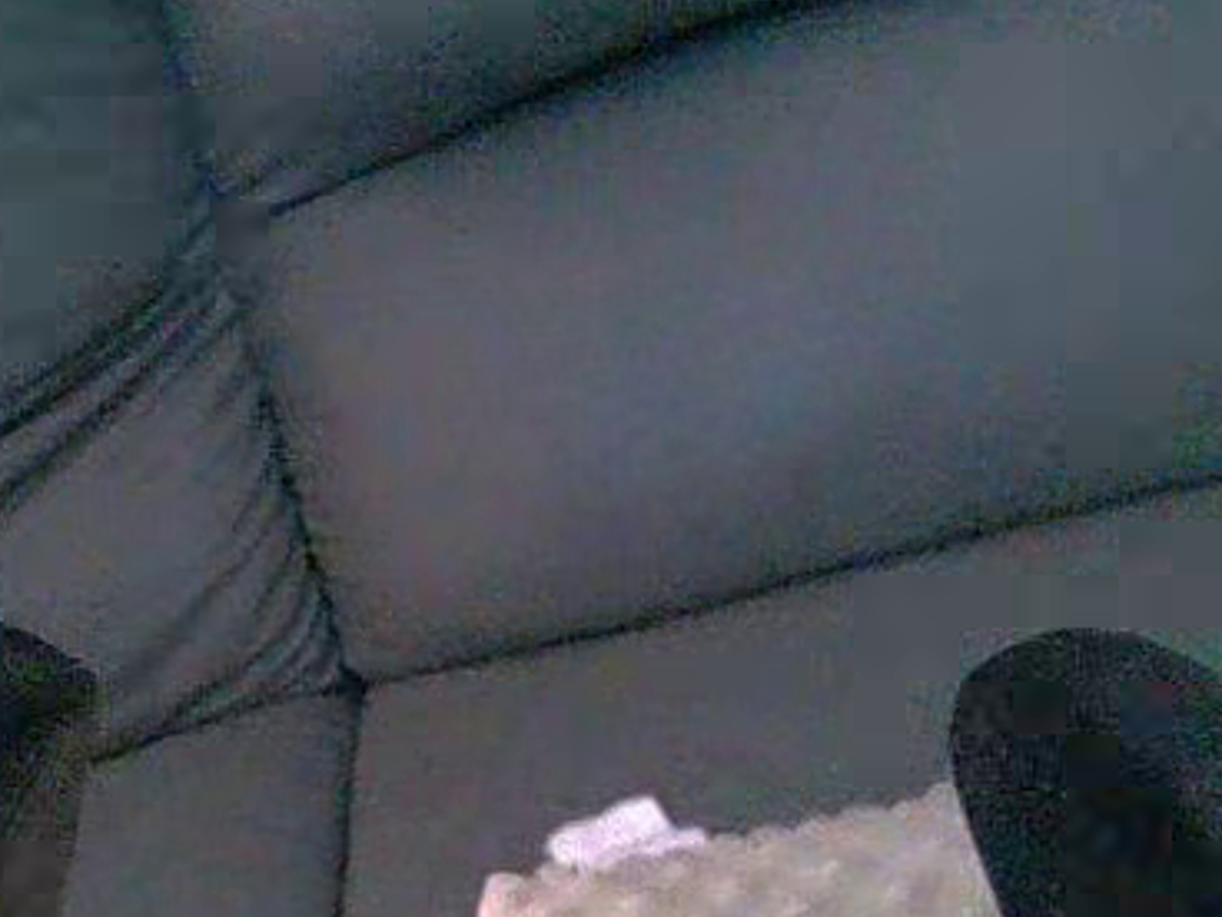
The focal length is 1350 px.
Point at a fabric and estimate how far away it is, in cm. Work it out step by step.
Position in the image: (1050, 227)
Edge pixels: (778, 19), (926, 540)
Size in the image = √((926 − 778)² + (540 − 19)²) = 542 px
True size ≈ 24.8 cm
Depth = focal length × true size / size in the image = 1350 × 24.8 / 542 = 61.8 cm
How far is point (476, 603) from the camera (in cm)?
64.8
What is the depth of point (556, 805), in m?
0.543
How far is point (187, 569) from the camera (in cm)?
65.6
